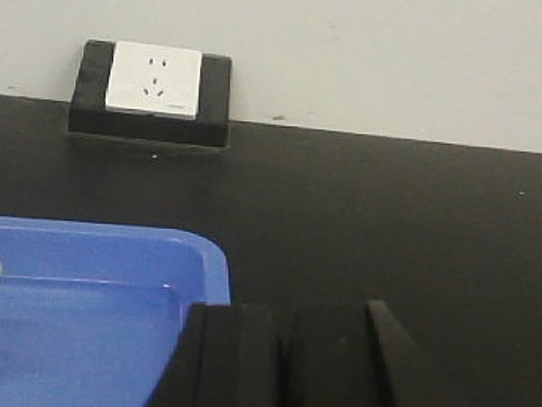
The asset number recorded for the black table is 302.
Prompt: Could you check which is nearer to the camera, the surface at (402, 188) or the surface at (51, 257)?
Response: The surface at (51, 257)

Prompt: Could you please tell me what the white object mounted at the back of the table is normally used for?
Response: It is used to plug in electrical devices so they can get power.

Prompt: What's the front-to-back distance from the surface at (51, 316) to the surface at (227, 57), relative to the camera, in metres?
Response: 0.33 m

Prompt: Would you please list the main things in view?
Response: Blue plastic container, white power socket, black tabletop, pale wall, dark gripper fingers

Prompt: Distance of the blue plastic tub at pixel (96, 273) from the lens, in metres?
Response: 0.48 m

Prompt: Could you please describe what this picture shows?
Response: A blue plastic container sits on a black tabletop, with a white power socket in a black housing against a pale wall and dark gripper fingers at the bottom edge.

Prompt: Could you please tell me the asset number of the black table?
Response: 302

